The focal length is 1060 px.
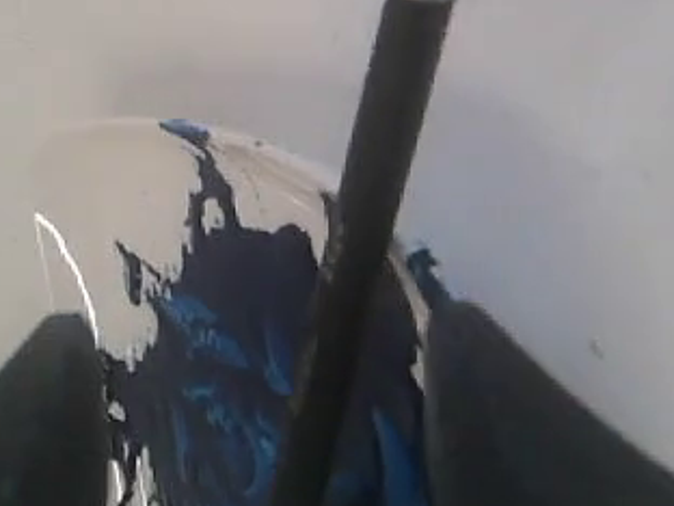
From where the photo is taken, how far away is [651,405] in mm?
187

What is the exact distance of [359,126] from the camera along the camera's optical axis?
227 mm

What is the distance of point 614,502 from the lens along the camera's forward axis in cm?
8.2

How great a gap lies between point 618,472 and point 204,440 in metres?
0.252

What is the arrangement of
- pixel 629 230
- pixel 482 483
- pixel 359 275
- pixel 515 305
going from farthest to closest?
pixel 359 275 → pixel 515 305 → pixel 629 230 → pixel 482 483

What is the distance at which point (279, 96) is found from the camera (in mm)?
264

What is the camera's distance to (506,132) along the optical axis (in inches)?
7.90

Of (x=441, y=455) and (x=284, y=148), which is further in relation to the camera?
(x=284, y=148)

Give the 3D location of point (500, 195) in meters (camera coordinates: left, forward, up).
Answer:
(-0.031, 0.206, 0.011)

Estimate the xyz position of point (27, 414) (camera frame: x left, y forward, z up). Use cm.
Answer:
(2.8, 9.6, -1.4)

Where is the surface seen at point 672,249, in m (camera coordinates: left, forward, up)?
(-0.053, 0.176, 0.001)

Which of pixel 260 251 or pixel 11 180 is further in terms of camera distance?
pixel 11 180

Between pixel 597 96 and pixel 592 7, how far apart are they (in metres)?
0.015

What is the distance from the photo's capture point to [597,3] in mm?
177

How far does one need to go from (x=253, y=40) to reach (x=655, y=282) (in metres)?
0.129

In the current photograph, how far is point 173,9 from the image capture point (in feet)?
1.000

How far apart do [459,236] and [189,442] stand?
0.152 metres

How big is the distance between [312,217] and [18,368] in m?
0.149

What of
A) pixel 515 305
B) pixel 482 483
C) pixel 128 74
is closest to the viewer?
pixel 482 483

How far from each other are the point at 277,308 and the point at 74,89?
0.154 meters

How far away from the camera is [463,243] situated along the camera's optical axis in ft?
0.714

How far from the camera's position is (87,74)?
1.214 ft

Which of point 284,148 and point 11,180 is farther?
point 11,180
